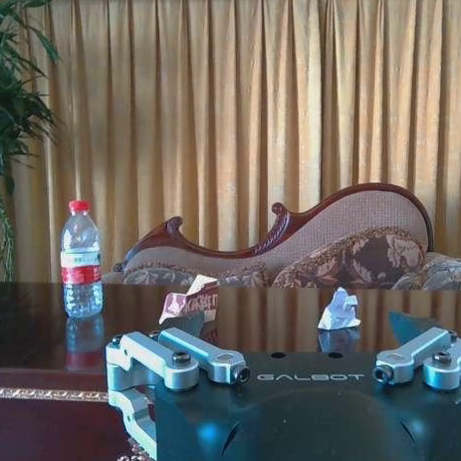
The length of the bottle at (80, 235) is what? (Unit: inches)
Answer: Best guess, 8.1 in.
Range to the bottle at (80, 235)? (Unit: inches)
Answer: It's 26.7 in away.
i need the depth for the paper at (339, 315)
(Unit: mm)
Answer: 624 mm or so.
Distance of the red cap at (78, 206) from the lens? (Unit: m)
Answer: The red cap at (78, 206) sits about 0.680 m away.
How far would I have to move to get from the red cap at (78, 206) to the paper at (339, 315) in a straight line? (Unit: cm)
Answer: About 48.5 cm.
